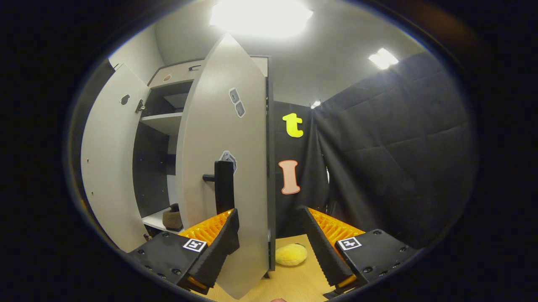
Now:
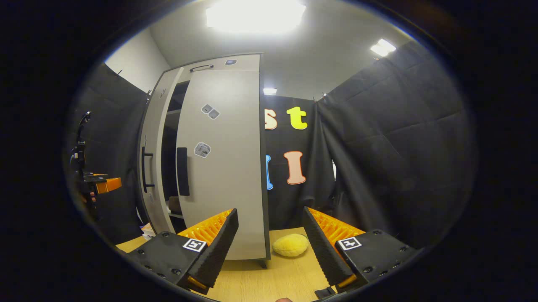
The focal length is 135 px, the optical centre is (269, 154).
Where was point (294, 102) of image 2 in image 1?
[290, 109]
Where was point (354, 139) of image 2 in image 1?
[352, 149]
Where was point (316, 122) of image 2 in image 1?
[311, 130]
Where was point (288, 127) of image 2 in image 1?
[283, 134]
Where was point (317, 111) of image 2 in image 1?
[313, 118]
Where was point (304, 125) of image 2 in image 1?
[300, 132]
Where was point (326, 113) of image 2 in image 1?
[323, 121]
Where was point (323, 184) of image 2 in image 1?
[316, 194]
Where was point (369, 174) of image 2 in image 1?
[365, 184]
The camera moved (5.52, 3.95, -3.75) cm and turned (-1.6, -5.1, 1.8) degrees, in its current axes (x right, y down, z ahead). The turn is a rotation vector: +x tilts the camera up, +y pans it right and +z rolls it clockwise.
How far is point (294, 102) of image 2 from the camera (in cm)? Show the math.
Same point in image 1: (290, 109)
Lens distortion: too large to triangulate
Estimated depth ≈ 127.6 cm
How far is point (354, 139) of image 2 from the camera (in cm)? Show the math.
Same point in image 1: (352, 149)
Lens distortion: too large to triangulate
Estimated depth ≈ 82.4 cm
